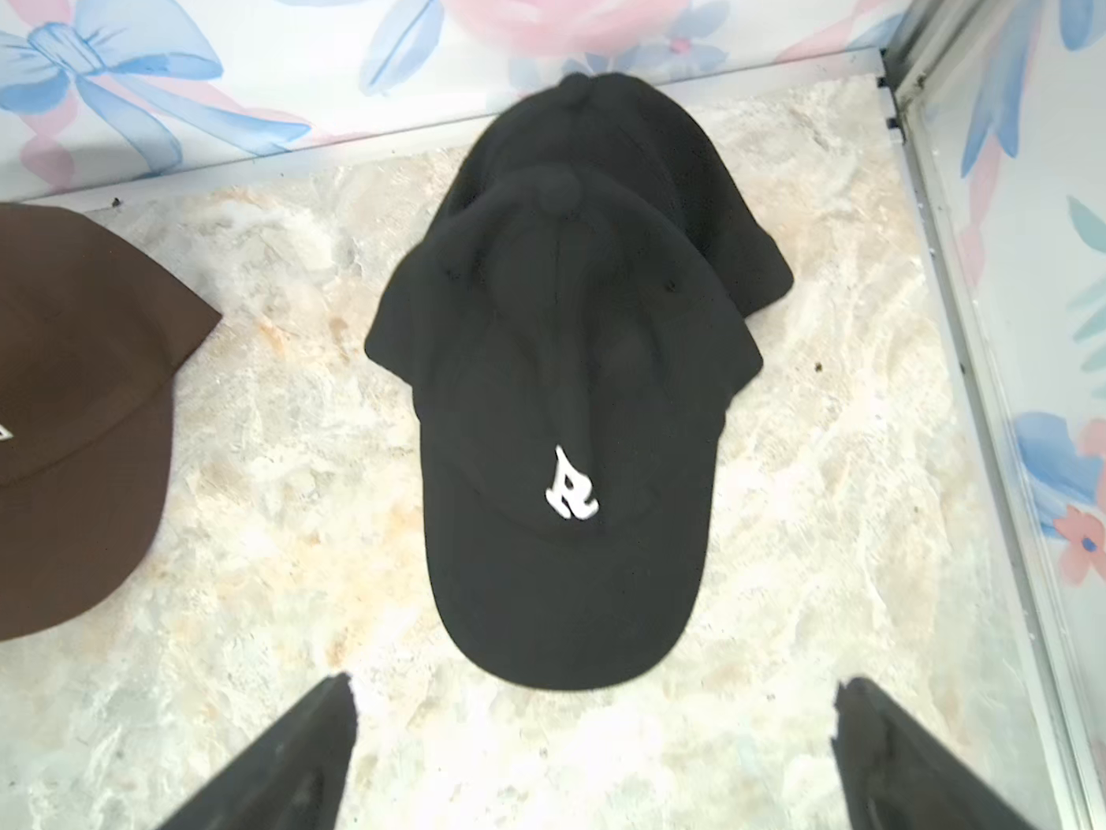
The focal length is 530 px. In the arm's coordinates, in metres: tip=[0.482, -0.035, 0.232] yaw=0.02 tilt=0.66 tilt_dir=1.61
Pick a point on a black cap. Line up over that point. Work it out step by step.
Black cap: pixel (560, 331)
Spot straight below the gripper: (612, 584)
Offset right in the picture ≈ -0.019 m
Offset up in the picture ≈ 0.093 m
Picture right, in the arm's axes = (cos(yaw), sin(yaw)) = (cos(0.02), sin(0.02)) = (1.000, 0.020)
Picture up, in the arm's axes = (-sin(yaw), cos(yaw)) = (-0.020, 1.000)
Move = offset right × picture right + offset up × picture up = -0.019 × (1.000, 0.020) + 0.093 × (-0.020, 1.000) = (-0.021, 0.093) m
New position = tip + move = (0.482, -0.035) + (-0.021, 0.093) = (0.461, 0.058) m
Distance to move = √((-0.021)² + 0.093²) = 0.095 m
Lined up before moving (within 0.02 m)? 0.095 ≥ 0.02, so no
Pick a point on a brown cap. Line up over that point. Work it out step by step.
Brown cap: pixel (40, 331)
Spot straight below the gripper: (612, 584)
Offset right in the picture ≈ -0.293 m
Offset up in the picture ≈ 0.118 m
Picture right, in the arm's axes = (cos(yaw), sin(yaw)) = (cos(0.02), sin(0.02)) = (1.000, 0.020)
Picture up, in the arm's axes = (-sin(yaw), cos(yaw)) = (-0.020, 1.000)
Move = offset right × picture right + offset up × picture up = -0.293 × (1.000, 0.020) + 0.118 × (-0.020, 1.000) = (-0.295, 0.112) m
New position = tip + move = (0.482, -0.035) + (-0.295, 0.112) = (0.187, 0.077) m
Distance to move = √((-0.295)² + 0.112²) = 0.316 m
Lined up before moving (within 0.02 m)? 0.316 ≥ 0.02, so no
